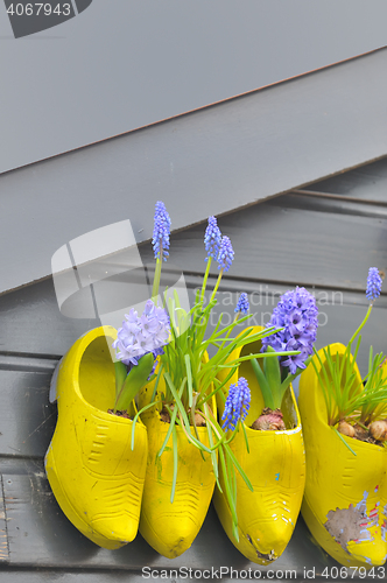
> I'm about to grab the yellow wooden clog at x=265, y=473. How wide is it? Roughly is fine. Write numbers in words.
four inches
> Is the yellow wooden clog at x=265, y=473 the larger one, or is the blue grape hyacinth flower at x=161, y=231?
the yellow wooden clog
